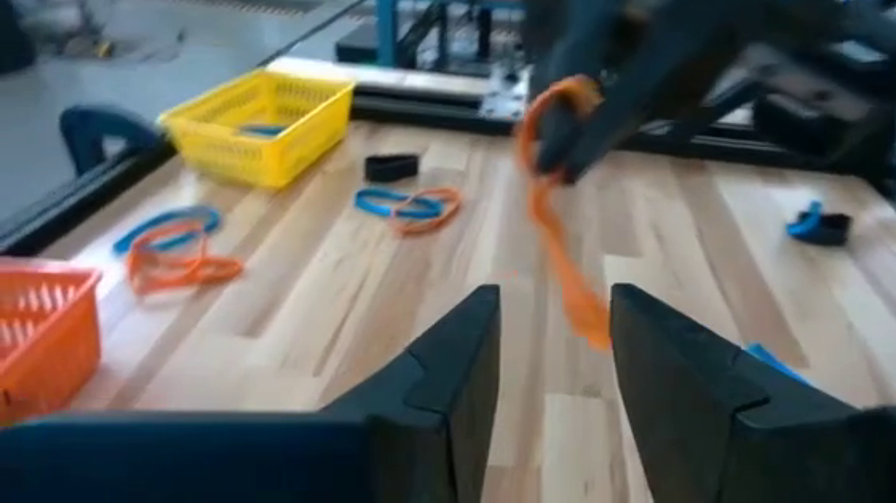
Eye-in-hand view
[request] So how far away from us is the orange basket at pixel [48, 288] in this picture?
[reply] approximately 27.6 centimeters
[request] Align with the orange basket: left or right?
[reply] left
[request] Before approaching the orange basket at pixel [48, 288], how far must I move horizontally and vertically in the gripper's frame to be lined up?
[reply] left 26.2 centimeters, then down 7.4 centimeters
